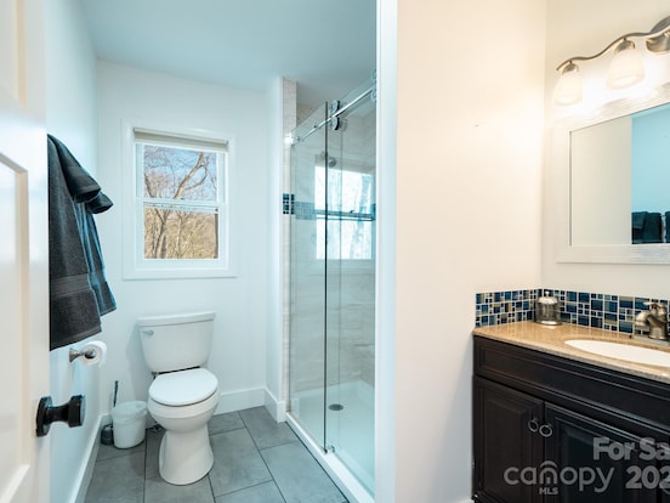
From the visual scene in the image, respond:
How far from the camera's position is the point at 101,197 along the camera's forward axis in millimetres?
1402

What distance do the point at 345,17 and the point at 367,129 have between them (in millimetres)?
645

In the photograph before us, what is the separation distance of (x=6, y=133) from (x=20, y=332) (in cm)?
33

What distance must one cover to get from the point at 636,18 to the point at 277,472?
2.73 meters

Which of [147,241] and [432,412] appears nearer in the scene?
[432,412]

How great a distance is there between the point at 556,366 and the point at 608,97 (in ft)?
3.93

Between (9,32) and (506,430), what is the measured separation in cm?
186

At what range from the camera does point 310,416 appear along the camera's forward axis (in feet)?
7.45

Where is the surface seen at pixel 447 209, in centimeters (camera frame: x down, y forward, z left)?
(-18, 146, -47)

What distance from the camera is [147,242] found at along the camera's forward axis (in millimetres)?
2455

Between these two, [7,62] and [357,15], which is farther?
[357,15]

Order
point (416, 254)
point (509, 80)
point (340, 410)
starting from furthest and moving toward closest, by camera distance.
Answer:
point (340, 410), point (509, 80), point (416, 254)

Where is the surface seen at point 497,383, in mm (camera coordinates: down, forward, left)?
(549, 1444, -675)

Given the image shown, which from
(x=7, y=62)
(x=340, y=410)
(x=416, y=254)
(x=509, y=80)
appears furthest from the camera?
(x=340, y=410)

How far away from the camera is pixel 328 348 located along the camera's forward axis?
7.42ft

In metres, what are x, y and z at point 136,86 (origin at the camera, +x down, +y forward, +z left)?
(-1.13, 2.33, 1.36)

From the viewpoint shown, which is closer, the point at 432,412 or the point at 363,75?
the point at 432,412

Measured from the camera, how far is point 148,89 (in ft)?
7.76

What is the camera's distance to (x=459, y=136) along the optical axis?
4.85 feet

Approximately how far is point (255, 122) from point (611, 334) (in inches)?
101

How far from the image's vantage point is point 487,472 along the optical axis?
1490 millimetres

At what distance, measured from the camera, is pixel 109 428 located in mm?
2169

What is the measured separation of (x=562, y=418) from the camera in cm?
123
